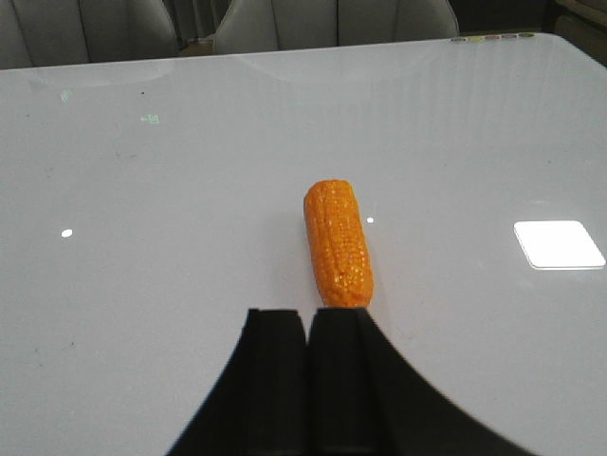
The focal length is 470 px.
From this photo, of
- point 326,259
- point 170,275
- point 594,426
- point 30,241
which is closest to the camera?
point 594,426

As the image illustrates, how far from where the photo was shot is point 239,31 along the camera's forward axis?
94.7cm

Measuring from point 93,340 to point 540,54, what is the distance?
731 millimetres

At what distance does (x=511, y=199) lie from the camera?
41.6 cm

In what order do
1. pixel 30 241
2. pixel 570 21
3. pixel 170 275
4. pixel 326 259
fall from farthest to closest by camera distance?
pixel 570 21 > pixel 30 241 > pixel 170 275 > pixel 326 259

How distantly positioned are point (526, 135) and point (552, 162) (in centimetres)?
6.2

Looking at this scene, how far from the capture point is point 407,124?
0.559 m

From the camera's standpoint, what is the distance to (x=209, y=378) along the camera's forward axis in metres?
0.289

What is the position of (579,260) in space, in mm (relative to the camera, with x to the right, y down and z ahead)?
(206, 32, 347)

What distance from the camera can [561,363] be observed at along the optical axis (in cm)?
27.9

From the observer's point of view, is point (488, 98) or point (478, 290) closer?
point (478, 290)

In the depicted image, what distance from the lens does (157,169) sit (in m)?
0.516

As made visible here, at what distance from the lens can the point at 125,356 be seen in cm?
30.8

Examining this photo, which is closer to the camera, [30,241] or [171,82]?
[30,241]

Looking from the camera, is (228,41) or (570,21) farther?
(570,21)

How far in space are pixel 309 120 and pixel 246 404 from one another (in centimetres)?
53.7

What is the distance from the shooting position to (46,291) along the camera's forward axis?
36.6 cm

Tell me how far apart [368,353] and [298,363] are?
0.046 ft

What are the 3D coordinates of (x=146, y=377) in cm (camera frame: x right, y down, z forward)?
(-9.6, 10.0, 29.4)

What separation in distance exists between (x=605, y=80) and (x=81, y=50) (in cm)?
111.0

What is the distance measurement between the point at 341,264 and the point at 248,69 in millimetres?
561

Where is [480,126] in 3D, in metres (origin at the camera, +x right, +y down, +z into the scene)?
(0.206, -0.103, 0.538)

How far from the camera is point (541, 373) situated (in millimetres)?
274
